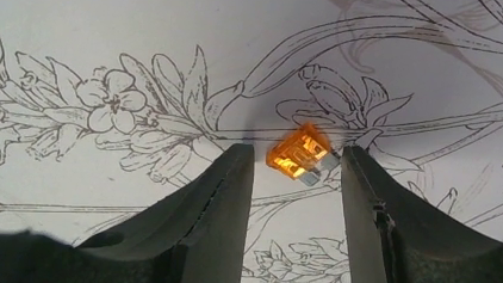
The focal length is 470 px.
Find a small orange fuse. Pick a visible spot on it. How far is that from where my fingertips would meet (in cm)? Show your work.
Where the fingertips would meet: pixel (286, 156), depth ≈ 14.9 cm
Small orange fuse: pixel (304, 153), depth ≈ 14.7 cm
Forward = object depth - fingertip depth = 14.7 - 14.9 = -0.2 cm
Right of the fingertips ≈ 0.6 cm
Down from the fingertips ≈ -0.1 cm
Distance = √(forward² + right² + down²) = √((-0.2)² + 0.6² + (-0.1)²) = 0.6 cm
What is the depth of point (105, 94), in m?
0.142
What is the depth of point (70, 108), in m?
0.144
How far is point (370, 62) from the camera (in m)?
0.139
